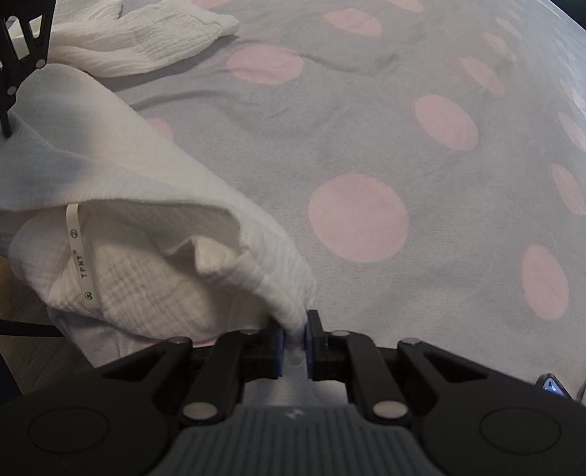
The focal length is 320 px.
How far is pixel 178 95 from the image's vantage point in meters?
0.26

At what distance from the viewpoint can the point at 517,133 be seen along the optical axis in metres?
0.30

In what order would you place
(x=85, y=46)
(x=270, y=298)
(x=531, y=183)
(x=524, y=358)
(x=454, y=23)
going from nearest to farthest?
1. (x=270, y=298)
2. (x=524, y=358)
3. (x=85, y=46)
4. (x=531, y=183)
5. (x=454, y=23)

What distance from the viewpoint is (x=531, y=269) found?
234 millimetres

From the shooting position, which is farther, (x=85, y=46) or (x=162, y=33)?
(x=162, y=33)

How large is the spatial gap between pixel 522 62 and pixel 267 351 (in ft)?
1.98

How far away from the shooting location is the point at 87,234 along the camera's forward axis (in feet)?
0.48

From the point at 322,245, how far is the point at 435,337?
10.3cm

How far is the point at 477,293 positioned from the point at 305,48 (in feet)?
0.94

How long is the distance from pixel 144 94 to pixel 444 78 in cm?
31.7

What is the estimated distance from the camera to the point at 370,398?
62 millimetres

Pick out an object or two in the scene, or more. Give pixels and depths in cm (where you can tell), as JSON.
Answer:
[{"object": "white label", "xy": [79, 251]}, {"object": "white crinkled garment", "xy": [137, 208]}, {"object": "bed", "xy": [388, 91], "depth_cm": 28.6}]

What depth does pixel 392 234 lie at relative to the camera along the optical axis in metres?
0.23

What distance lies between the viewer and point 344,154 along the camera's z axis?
0.818 feet

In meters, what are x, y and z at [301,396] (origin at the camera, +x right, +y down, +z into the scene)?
(0.005, 0.095, 0.180)

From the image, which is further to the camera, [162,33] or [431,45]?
[431,45]

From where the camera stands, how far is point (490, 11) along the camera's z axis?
1.547 ft

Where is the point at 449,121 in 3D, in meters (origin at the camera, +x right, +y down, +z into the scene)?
(0.154, -0.115, 0.281)
